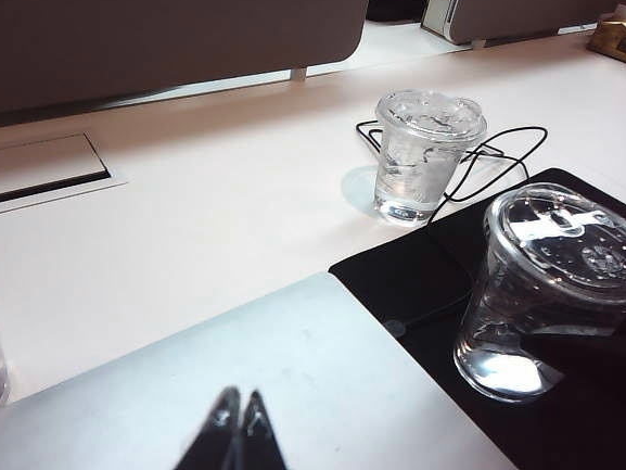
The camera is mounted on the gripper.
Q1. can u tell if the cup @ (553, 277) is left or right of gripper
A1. My answer: right.

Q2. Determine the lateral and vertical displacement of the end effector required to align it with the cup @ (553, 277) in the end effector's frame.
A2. Move 144 millimetres right and 75 millimetres down.

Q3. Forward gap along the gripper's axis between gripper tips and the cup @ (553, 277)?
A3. About 145 millimetres.

